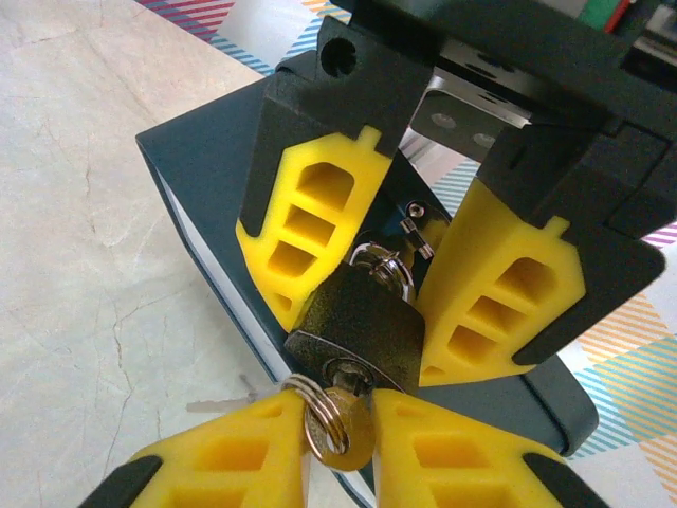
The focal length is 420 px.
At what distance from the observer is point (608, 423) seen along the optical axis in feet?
1.521

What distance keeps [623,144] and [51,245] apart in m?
0.240

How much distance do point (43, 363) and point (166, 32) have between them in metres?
0.339

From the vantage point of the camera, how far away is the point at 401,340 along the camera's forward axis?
0.314ft

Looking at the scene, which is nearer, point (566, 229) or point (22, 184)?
point (566, 229)

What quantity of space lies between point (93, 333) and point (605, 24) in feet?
0.733

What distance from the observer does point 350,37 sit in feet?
0.217

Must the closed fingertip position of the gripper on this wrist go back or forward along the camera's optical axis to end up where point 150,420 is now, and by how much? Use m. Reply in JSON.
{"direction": "forward", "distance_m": 0.106}

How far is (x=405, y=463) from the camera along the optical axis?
6.2 cm

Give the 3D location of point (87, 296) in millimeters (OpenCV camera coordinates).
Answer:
(-125, 21, 209)

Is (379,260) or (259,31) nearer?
(379,260)

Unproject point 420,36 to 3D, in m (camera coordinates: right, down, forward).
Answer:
(0.014, -0.035, 0.065)

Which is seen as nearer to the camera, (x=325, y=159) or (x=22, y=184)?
(x=325, y=159)

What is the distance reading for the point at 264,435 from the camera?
7.1cm

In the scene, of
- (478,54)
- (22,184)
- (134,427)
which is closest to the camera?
(478,54)

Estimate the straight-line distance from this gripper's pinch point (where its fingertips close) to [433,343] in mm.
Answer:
27

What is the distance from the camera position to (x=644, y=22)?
0.198ft

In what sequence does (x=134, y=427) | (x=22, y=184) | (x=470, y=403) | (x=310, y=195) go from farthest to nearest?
(x=22, y=184)
(x=134, y=427)
(x=470, y=403)
(x=310, y=195)

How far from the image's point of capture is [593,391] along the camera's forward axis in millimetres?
480

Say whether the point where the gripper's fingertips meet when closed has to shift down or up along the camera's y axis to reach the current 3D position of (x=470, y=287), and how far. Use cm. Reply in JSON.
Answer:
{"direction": "up", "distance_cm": 2.9}

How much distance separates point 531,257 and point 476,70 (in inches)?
1.36

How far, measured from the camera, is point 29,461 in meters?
0.160

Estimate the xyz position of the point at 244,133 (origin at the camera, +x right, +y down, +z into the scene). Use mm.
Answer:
(-30, -42, 143)

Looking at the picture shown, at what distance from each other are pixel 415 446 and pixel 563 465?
2.2 centimetres

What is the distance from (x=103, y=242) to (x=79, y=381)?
0.079 meters

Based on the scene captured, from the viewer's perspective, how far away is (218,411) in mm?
225

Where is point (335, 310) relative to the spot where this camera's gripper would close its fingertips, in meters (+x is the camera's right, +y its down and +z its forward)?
(-0.001, -0.023, 0.001)
